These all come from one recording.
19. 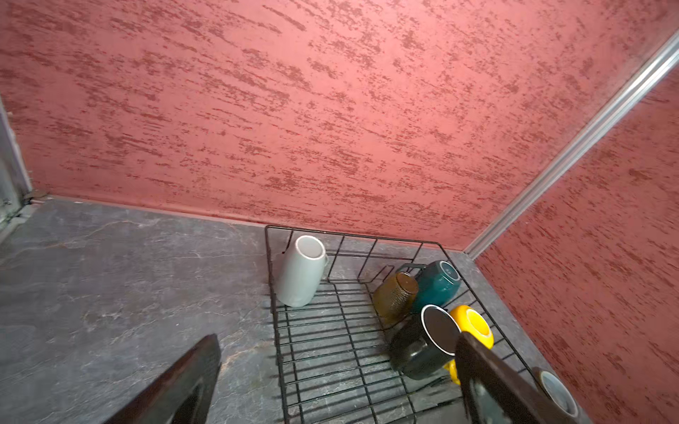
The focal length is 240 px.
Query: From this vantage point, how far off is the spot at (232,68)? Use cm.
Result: 37.9 centimetres.
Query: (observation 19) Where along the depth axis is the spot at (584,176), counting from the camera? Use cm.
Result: 67.7 centimetres.
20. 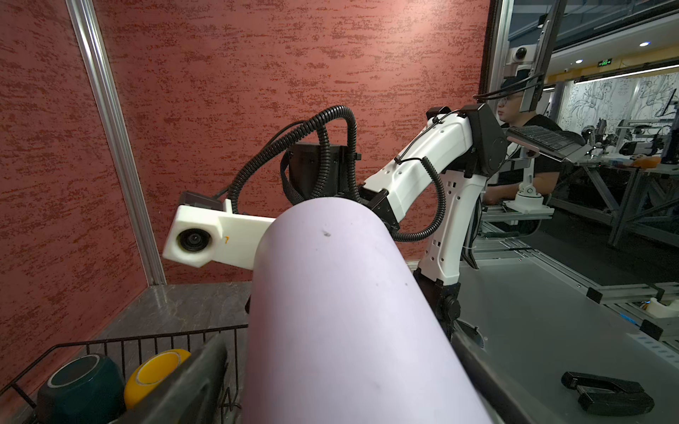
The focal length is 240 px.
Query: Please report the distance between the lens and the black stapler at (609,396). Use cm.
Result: 37.7 centimetres.
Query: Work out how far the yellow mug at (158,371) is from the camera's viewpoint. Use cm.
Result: 32.3 centimetres.
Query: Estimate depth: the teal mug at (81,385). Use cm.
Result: 29.5 centimetres.
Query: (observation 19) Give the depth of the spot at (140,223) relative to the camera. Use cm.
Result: 44.6 centimetres.
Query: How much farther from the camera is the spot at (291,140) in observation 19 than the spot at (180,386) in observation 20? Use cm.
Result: 40.9 centimetres.
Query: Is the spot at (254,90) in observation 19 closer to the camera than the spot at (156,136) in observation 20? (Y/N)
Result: Y.
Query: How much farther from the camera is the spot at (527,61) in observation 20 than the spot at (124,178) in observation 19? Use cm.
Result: 16.9 centimetres.
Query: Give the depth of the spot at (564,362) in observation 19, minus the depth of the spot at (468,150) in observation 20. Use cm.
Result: 28.3 centimetres.
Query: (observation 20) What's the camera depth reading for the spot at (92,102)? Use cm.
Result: 59.0 centimetres.
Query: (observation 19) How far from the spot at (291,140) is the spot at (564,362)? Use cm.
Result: 91.1 centimetres.
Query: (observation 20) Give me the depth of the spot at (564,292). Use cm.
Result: 64.8 centimetres.
